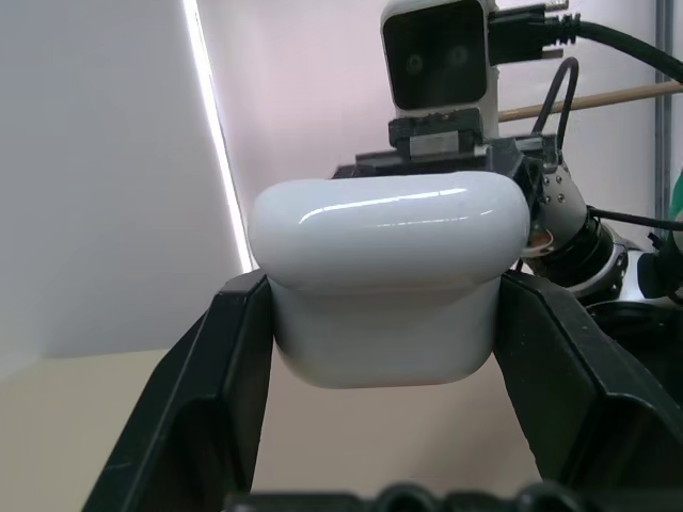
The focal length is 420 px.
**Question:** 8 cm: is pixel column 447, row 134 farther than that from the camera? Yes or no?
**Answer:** Yes

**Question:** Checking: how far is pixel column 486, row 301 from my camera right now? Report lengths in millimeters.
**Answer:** 87 mm

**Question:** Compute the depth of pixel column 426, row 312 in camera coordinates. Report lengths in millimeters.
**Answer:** 87 mm

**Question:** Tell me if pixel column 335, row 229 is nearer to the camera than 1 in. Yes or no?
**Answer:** No

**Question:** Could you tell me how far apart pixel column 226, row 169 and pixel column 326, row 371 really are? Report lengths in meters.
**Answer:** 1.095 m

